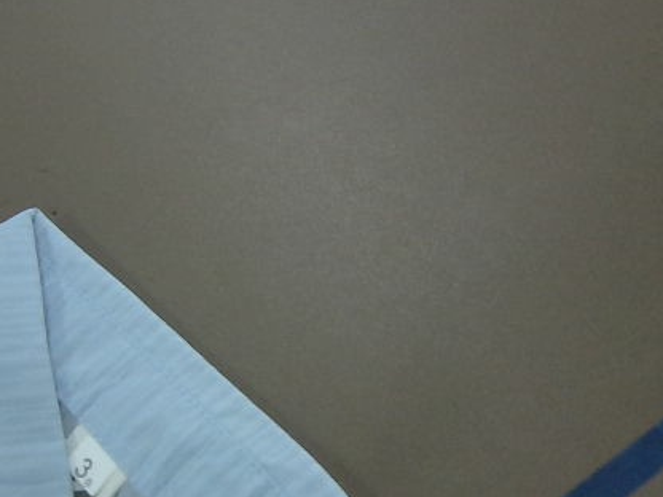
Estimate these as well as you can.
distance from camera to the surface at 126,78 (centimeters) = 30.2
distance from camera to the surface at 337,348 (centimeters) = 23.2
distance from camera to the surface at 496,316 (centimeters) = 23.1
